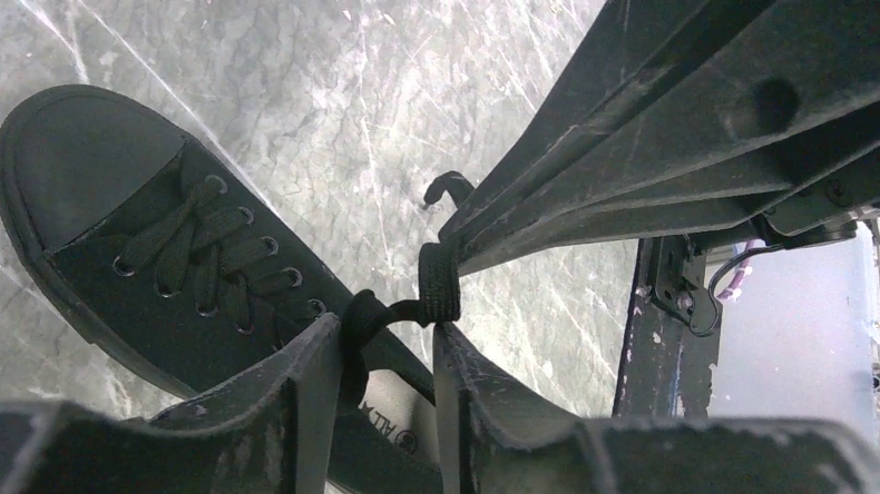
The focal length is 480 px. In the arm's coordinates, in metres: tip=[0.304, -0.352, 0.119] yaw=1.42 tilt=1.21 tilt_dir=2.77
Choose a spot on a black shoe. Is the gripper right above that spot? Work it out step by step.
Black shoe: pixel (169, 266)
Where the gripper would land: (386, 326)
Error right in the picture: about -0.060 m
Error up in the picture: about 0.026 m
Picture right, in the arm's axes = (cos(yaw), sin(yaw)) = (cos(1.42), sin(1.42)) = (0.150, 0.989)
Picture up, in the arm's axes = (-sin(yaw), cos(yaw)) = (-0.989, 0.150)
Move = error right * picture right + error up * picture up = -0.060 * (0.150, 0.989) + 0.026 * (-0.989, 0.150) = (-0.035, -0.055) m
Target = tip + move = (0.304, -0.352) + (-0.035, -0.055) = (0.269, -0.407) m
Distance to move = sqrt((-0.035)^2 + (-0.055)^2) = 0.065 m
Lined up (within 0.02 m)? 0.065 >= 0.02, so no
